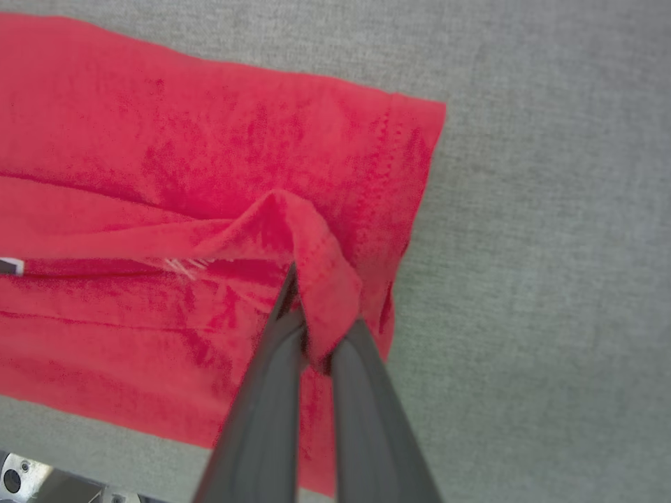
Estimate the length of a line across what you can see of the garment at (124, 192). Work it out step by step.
Physical span ~ 14.0 cm
Endpoints: (75, 413), (157, 45)
Span in the image = sqrt((157 - 75)**2 + (413 - 45)**2) = 377 px
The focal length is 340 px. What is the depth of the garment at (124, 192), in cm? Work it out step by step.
Distance = focal length * physical span / span in the image = 340 * 14.0 / 377 = 12.6 cm
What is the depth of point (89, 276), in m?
0.124
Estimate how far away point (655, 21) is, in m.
0.109
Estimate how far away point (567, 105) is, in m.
0.112
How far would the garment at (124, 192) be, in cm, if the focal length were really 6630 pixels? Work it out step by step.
Distance = focal length * physical span / span in the image = 6630 * 14.0 / 377 = 246.2 cm
